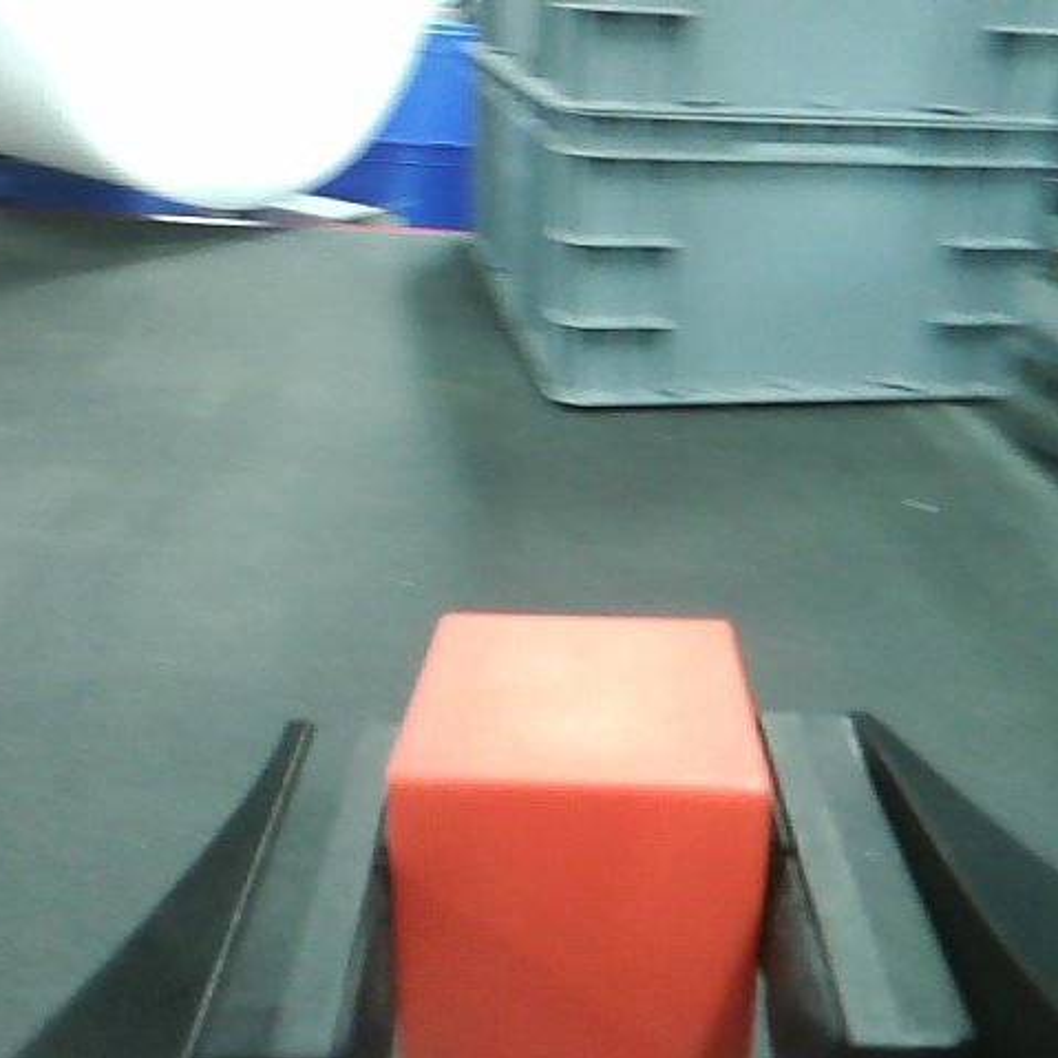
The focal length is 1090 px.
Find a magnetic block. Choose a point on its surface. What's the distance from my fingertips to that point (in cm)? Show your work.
Where the fingertips would meet: at (566, 765), depth ≈ 12.0 cm
Magnetic block: at (582, 783), depth ≈ 9.0 cm
Forward = object depth - fingertip depth = 9.0 - 12.0 = -3.0 cm
Right of the fingertips ≈ 0.1 cm
Down from the fingertips ≈ -0.6 cm
Straight-line distance = √(forward² + right² + down²) = √((-3.0)² + 0.1² + (-0.6)²) = 3.1 cm
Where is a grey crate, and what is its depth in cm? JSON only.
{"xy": [822, 259], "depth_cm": 87.2}
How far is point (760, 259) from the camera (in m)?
0.862
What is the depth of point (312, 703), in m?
0.522
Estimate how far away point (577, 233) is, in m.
0.831
